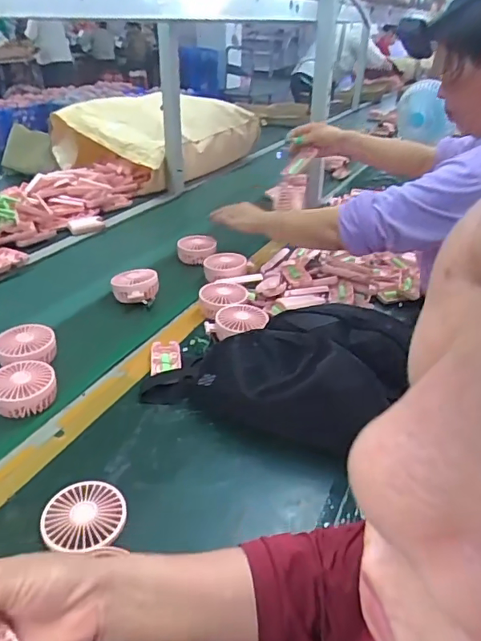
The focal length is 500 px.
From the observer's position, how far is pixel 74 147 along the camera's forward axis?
59.95 inches

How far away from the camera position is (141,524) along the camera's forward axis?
1.828 ft

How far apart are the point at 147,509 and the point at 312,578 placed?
0.236 m

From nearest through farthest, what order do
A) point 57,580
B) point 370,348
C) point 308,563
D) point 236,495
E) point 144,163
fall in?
point 57,580 < point 308,563 < point 236,495 < point 370,348 < point 144,163

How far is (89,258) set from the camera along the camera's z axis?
1.121 meters

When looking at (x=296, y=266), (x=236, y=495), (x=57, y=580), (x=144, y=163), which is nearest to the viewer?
(x=57, y=580)

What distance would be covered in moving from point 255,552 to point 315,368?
0.262 m

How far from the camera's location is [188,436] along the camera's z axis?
25.78 inches

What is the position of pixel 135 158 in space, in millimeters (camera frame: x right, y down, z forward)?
(-292, -449, 1376)

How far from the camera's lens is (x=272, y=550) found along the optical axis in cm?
42.6

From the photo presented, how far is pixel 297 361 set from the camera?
648 mm

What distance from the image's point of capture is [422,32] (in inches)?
32.47

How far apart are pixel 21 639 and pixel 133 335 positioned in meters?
0.594

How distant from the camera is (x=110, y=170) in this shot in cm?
141.7

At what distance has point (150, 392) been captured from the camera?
71.0 cm

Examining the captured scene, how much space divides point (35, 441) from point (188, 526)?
22.0 centimetres

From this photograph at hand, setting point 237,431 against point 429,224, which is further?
point 429,224

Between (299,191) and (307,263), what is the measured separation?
0.566 metres

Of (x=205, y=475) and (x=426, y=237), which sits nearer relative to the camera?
(x=205, y=475)

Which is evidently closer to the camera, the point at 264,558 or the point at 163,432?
the point at 264,558

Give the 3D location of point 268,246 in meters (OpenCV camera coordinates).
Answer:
(0.065, -0.170, 1.139)

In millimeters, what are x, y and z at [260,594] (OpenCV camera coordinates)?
(16, 223, 404)

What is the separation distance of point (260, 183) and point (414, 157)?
0.614 metres
